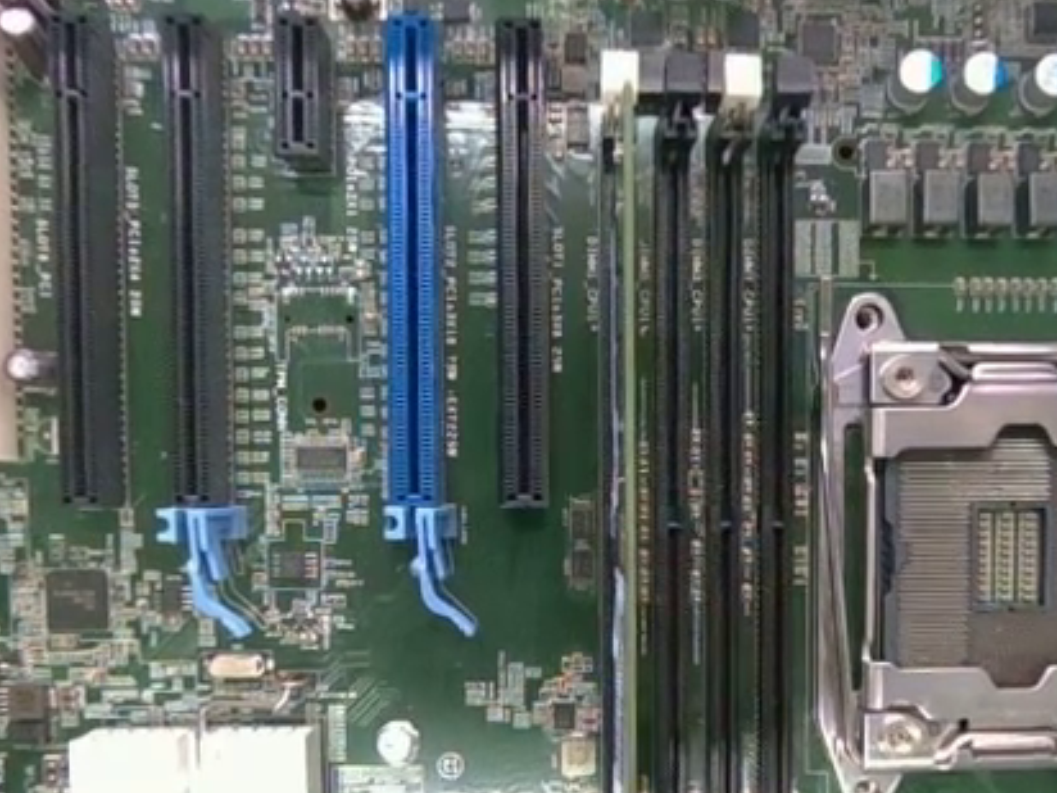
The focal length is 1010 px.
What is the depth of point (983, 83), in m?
0.190
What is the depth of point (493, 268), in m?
0.195
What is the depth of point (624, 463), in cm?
19.6
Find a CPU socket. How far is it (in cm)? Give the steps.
Pixel: (1012, 547)
Opposite edges: (1021, 345), (1021, 768)
Size in the image = 768 − 345 = 423 px
Actual size ≈ 8.3 cm
Depth = focal length × actual size ÷ size in the image = 1010 × 8.3 ÷ 423 = 19.8 cm
